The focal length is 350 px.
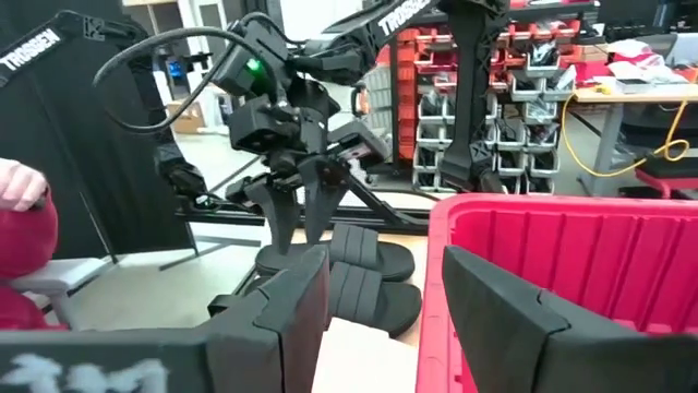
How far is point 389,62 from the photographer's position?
2368 mm

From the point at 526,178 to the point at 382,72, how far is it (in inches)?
46.85

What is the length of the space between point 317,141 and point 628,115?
99.09 inches

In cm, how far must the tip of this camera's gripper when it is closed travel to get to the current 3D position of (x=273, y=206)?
27.0

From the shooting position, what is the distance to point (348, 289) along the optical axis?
0.474 m

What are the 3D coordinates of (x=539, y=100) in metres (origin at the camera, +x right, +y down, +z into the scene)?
(1.000, -0.510, 1.860)

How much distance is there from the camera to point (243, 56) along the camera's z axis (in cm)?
35.0

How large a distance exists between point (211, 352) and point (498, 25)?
604 millimetres

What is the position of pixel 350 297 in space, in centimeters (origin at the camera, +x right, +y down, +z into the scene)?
(-0.1, 13.2, 46.6)

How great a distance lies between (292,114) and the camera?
34.4 cm

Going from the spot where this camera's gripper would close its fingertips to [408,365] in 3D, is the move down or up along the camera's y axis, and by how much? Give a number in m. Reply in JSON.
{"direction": "down", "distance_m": 0.172}

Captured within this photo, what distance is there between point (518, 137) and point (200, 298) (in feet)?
6.435

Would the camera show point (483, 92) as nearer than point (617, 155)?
Yes

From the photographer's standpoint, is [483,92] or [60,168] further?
[60,168]

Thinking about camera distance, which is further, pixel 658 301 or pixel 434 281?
pixel 658 301

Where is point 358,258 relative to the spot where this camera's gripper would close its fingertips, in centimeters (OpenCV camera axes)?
(0.0, 7.4, 42.6)

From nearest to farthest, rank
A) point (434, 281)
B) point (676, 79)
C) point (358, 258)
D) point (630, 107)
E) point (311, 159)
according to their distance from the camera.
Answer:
point (434, 281), point (311, 159), point (358, 258), point (676, 79), point (630, 107)

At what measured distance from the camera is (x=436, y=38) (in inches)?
78.75

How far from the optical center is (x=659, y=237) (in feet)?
1.047

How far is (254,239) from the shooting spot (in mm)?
2250

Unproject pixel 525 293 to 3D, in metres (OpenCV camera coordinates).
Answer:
(0.036, 0.020, 0.073)

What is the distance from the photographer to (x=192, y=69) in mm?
4622

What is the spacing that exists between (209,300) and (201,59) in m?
3.904

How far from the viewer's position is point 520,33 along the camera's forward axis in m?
1.765

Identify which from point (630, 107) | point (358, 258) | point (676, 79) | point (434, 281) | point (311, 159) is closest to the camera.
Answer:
point (434, 281)

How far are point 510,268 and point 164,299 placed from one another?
6.135 feet

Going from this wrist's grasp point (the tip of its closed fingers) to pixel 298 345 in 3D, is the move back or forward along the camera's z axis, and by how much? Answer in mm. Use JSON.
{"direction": "back", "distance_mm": 40}
